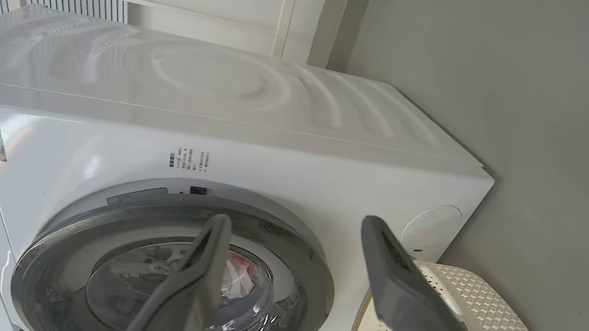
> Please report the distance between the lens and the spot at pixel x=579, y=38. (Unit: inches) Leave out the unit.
16.6
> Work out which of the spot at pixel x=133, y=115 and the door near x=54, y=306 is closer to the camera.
spot at pixel x=133, y=115
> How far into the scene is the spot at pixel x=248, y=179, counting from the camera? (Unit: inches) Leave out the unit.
16.9
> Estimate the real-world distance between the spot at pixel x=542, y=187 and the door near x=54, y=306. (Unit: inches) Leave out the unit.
28.1
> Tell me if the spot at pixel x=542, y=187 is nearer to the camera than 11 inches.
no
